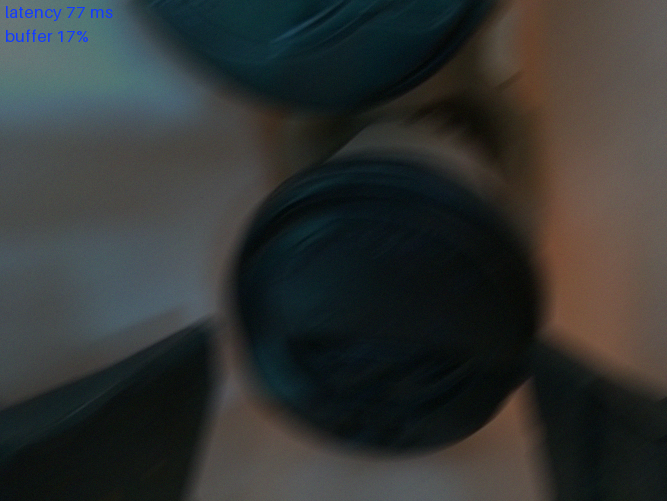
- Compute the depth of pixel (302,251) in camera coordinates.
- approx. 15.0 cm
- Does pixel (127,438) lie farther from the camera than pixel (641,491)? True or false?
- true
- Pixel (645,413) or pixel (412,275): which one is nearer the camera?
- pixel (645,413)
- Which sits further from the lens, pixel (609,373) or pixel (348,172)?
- pixel (348,172)
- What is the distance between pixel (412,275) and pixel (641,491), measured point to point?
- approx. 8.4 cm
